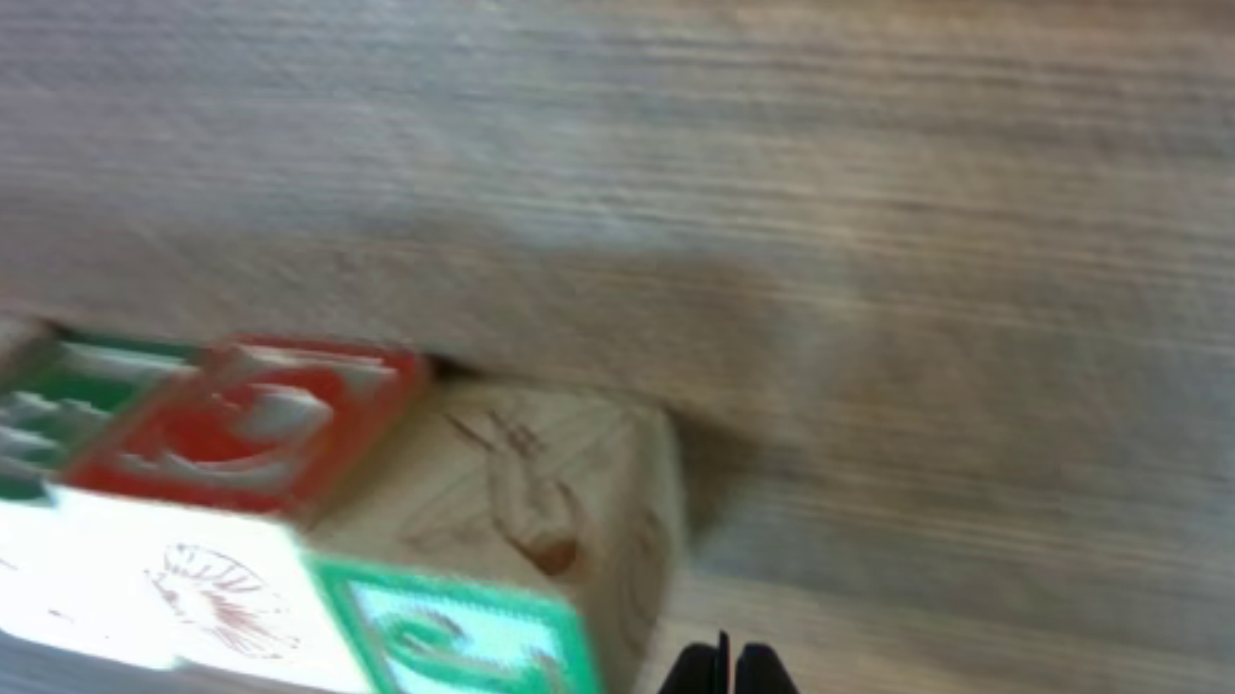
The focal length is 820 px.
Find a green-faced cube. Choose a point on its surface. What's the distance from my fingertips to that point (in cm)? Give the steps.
Where the fingertips would meet: pixel (728, 681), depth ≈ 9.5 cm
Green-faced cube: pixel (49, 589), depth ≈ 9.3 cm
Forward = object depth - fingertip depth = 9.3 - 9.5 = -0.2 cm
Right of the fingertips ≈ -7.8 cm
Down from the fingertips ≈ -1.1 cm
Straight-line distance = √(forward² + right² + down²) = √((-0.2)² + (-7.8)² + (-1.1)²) = 7.9 cm
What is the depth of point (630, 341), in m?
0.091
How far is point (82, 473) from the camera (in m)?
0.080
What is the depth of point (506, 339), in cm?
9.4
